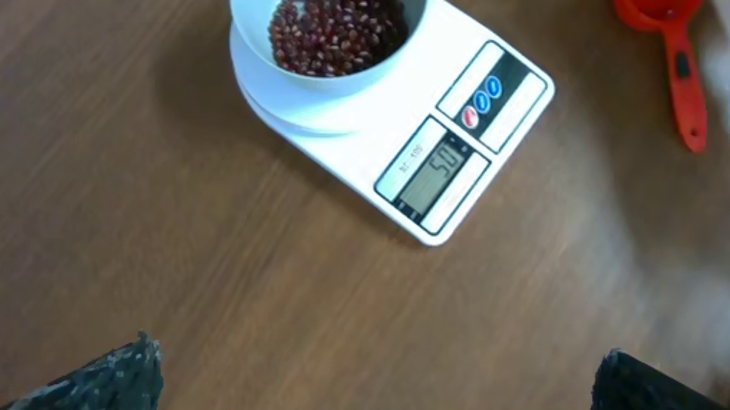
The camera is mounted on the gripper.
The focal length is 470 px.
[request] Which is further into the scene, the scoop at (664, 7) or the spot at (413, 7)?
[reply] scoop at (664, 7)
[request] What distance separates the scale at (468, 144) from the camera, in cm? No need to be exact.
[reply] 33
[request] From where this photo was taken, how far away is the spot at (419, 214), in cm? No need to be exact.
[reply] 32
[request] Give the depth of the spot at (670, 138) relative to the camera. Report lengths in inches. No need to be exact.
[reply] 13
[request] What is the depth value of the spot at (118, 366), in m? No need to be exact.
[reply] 0.08
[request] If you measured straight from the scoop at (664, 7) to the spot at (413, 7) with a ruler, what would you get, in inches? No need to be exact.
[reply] 8
